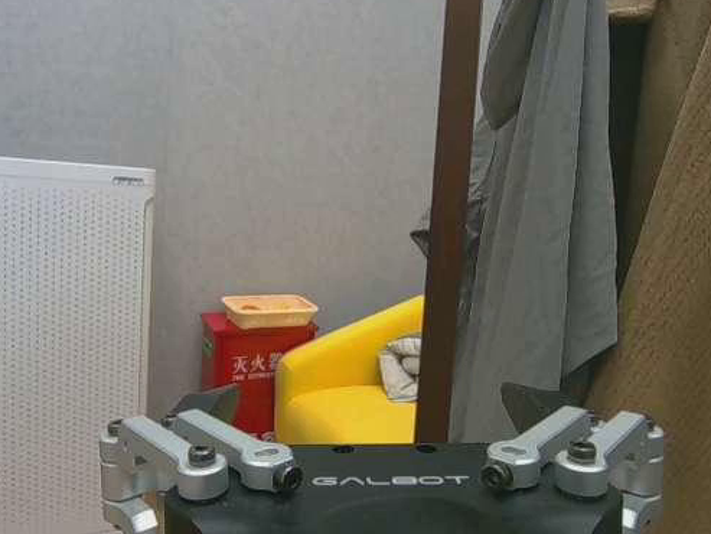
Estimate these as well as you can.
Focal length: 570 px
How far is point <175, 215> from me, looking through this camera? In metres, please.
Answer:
1.81 m.
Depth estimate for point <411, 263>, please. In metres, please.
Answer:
2.23 m.
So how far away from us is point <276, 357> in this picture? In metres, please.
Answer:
1.90 m.
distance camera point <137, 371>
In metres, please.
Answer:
1.60 m.
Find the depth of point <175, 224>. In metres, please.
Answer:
1.82 m.
